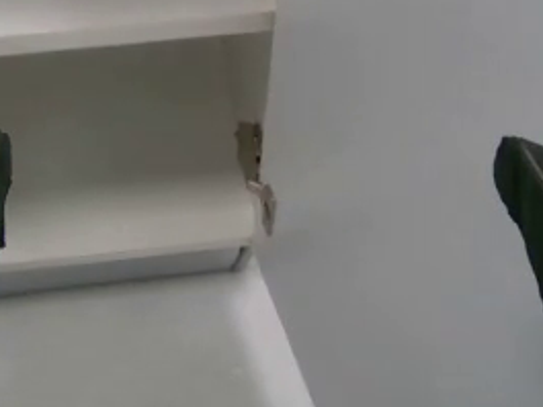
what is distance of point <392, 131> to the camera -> Around 0.323 metres.
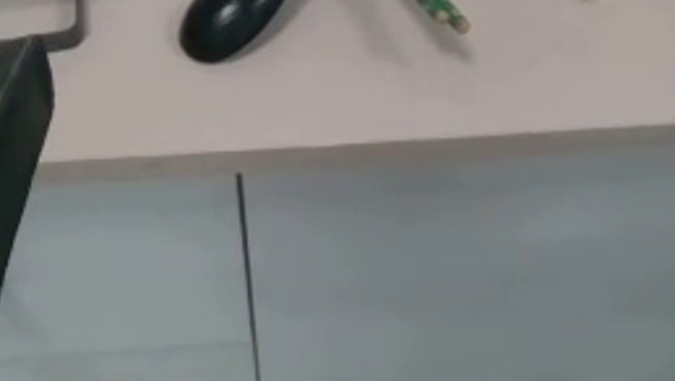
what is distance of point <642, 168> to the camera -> Around 0.427 metres.
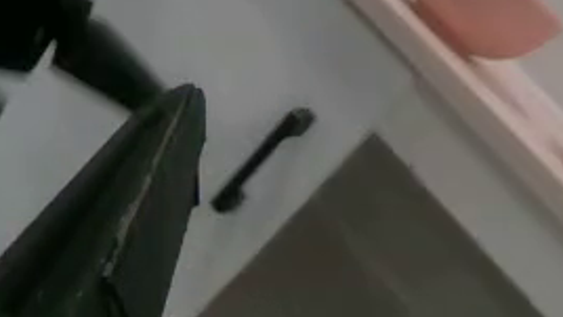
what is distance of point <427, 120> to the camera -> Around 0.445 metres.
